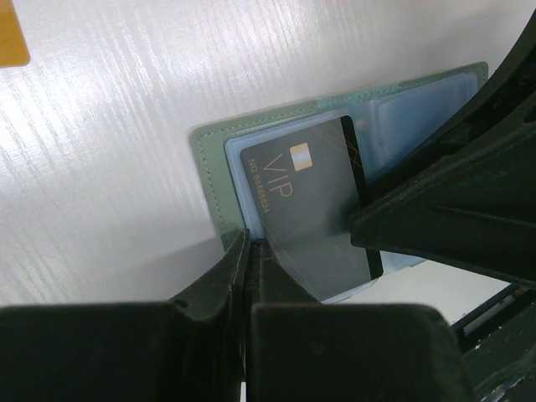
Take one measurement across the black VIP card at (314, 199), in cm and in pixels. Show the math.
True size ≈ 8.4 cm
Edges: (293, 133), (344, 292)
Size in pixels = √((344 - 293)² + (292 - 133)²) = 167 px
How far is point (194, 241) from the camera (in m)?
0.145
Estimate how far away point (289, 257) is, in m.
0.154
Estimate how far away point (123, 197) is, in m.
0.131
